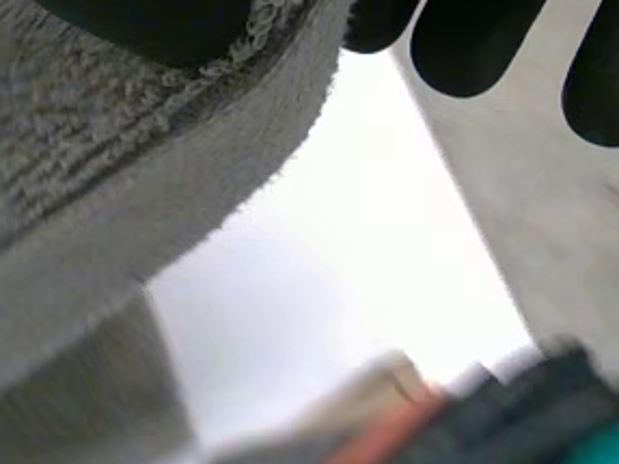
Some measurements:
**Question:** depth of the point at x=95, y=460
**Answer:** I'd say 12.1 in.

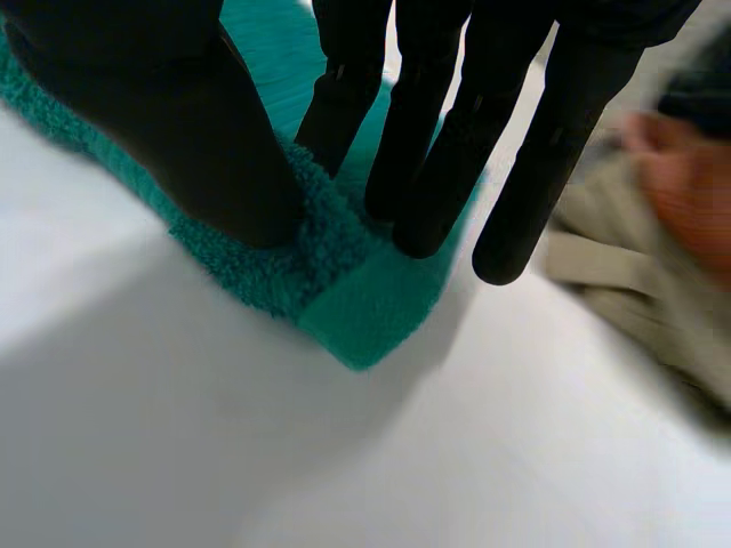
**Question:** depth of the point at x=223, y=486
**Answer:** I'd say 3.8 in.

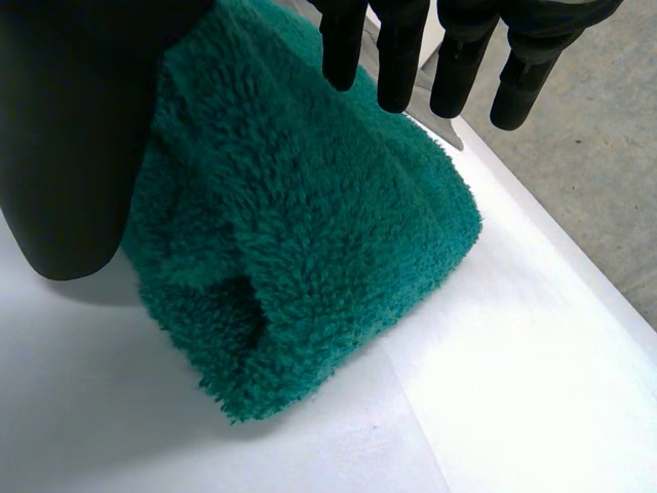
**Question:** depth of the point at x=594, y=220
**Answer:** I'd say 23.0 in.

